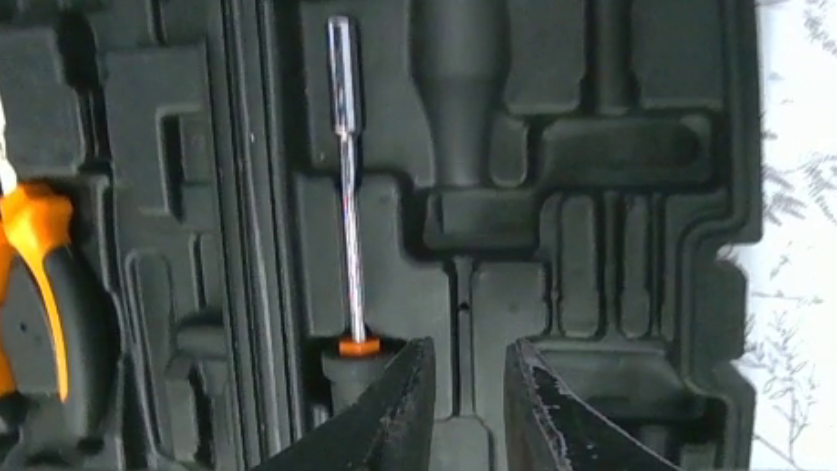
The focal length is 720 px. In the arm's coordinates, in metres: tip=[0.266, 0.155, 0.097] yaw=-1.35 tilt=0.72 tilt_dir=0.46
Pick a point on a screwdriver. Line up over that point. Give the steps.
Screwdriver: at (352, 366)
Where the gripper would land: (520, 283)
Offset right in the image ≈ -0.052 m
Offset up in the image ≈ -0.027 m
Image right, in the arm's axes = (cos(yaw), sin(yaw)) = (cos(-1.35), sin(-1.35)) = (0.219, -0.976)
Image up, in the arm's axes = (-sin(yaw), cos(yaw)) = (0.976, 0.219)
Move = offset right · image right + offset up · image up = -0.052 · (0.219, -0.976) + (-0.027) · (0.976, 0.219) = (-0.038, 0.045) m
Goal = tip + move = (0.266, 0.155) + (-0.038, 0.045) = (0.228, 0.200) m
Distance to move = √((-0.038)² + 0.045²) = 0.059 m
Already lined up (within 0.02 m)? 0.059 ≥ 0.02, so no
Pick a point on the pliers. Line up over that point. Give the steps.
Pliers: at (4, 218)
Where the gripper would land: (520, 283)
Offset right in the image ≈ -0.183 m
Offset up in the image ≈ 0.017 m
Image right, in the arm's axes = (cos(yaw), sin(yaw)) = (cos(-1.35), sin(-1.35)) = (0.219, -0.976)
Image up, in the arm's axes = (-sin(yaw), cos(yaw)) = (0.976, 0.219)
Move = offset right · image right + offset up · image up = -0.183 · (0.219, -0.976) + 0.017 · (0.976, 0.219) = (-0.023, 0.182) m
Goal = tip + move = (0.266, 0.155) + (-0.023, 0.182) = (0.243, 0.337) m
Distance to move = √((-0.023)² + 0.182²) = 0.183 m
Already lined up (within 0.02 m)? 0.183 ≥ 0.02, so no
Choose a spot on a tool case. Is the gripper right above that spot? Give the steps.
Tool case: at (547, 0)
Where the gripper would land: (520, 283)
Offset right in the image ≈ 0.008 m
Offset up in the image ≈ 0.082 m
Image right, in the arm's axes = (cos(yaw), sin(yaw)) = (cos(-1.35), sin(-1.35)) = (0.219, -0.976)
Image up, in the arm's axes = (-sin(yaw), cos(yaw)) = (0.976, 0.219)
Move = offset right · image right + offset up · image up = 0.008 · (0.219, -0.976) + 0.082 · (0.976, 0.219) = (0.082, 0.010) m
Goal = tip + move = (0.266, 0.155) + (0.082, 0.010) = (0.348, 0.165) m
Distance to move = √(0.082² + 0.010²) = 0.083 m
Lined up (within 0.02 m)? 0.083 ≥ 0.02, so no
